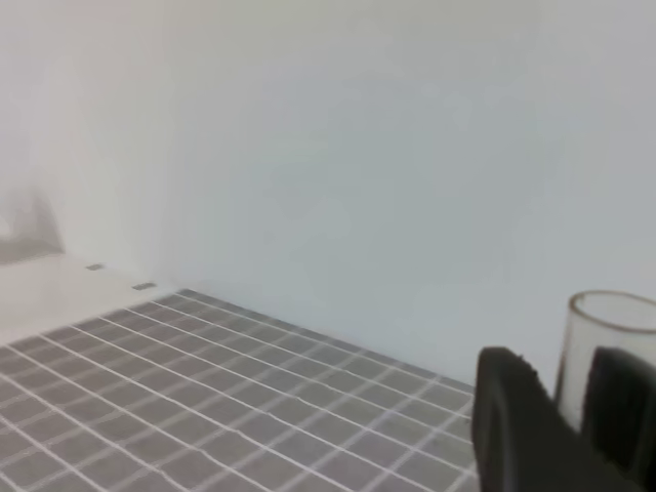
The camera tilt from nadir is 76°.
